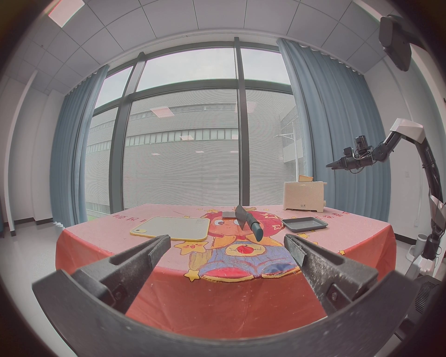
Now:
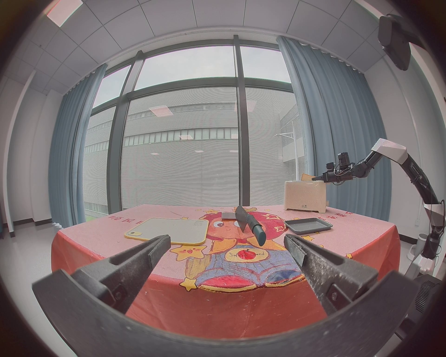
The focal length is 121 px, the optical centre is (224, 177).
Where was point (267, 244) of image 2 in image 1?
[264, 240]
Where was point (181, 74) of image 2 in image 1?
[182, 75]
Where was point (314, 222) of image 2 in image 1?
[310, 221]
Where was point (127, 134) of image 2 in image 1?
[129, 134]
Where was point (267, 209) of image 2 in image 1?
[266, 209]
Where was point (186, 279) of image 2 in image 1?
[189, 270]
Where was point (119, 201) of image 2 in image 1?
[120, 201]
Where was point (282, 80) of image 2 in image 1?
[281, 82]
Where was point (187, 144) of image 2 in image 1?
[188, 145]
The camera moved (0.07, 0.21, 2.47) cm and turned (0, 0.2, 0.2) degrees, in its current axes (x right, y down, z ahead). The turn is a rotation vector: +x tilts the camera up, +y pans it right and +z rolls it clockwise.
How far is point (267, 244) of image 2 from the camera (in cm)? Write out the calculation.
In image 1: (264, 240)
Lens distortion: too large to triangulate
Depth by eye ≈ 28.3 cm
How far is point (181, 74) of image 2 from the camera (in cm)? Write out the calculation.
In image 1: (182, 75)
Lens distortion: too large to triangulate
Depth by eye ≈ 119.9 cm
